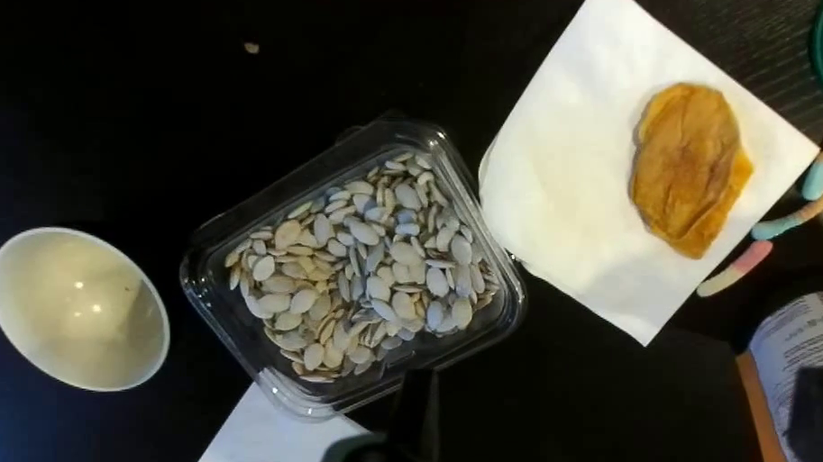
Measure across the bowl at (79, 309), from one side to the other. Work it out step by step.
Physical size: about 9.2 cm
Opposite edges: (35, 365), (122, 253)
Size in the image = sqrt((122 - 35)^2 + (365 - 253)^2) = 142 px
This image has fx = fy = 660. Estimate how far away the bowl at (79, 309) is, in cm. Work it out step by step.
Depth = focal length * physical size / size in the image = 660 * 9.2 / 142 = 42.8 cm
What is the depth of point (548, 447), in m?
0.517
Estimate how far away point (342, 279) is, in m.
0.436
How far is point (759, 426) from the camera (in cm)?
39.3
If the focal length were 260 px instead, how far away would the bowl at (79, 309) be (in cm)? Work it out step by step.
Depth = focal length * physical size / size in the image = 260 * 9.2 / 142 = 16.8 cm
